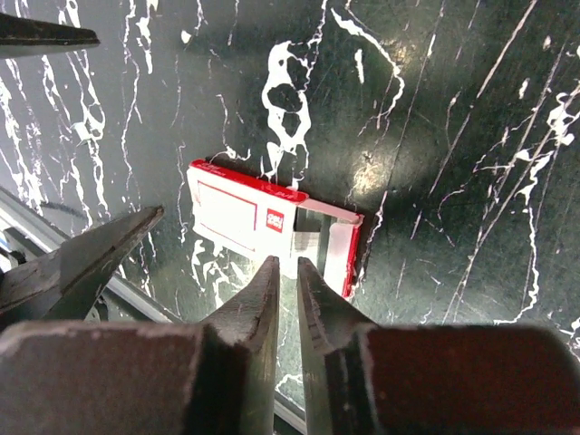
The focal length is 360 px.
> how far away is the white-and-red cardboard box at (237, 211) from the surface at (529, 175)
11.9 cm
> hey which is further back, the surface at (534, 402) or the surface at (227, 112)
the surface at (227, 112)
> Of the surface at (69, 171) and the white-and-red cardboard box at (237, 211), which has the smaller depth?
the white-and-red cardboard box at (237, 211)
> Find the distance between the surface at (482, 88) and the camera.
10.7 cm
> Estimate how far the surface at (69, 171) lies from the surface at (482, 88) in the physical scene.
30.2 cm
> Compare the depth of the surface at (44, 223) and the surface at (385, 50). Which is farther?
the surface at (44, 223)
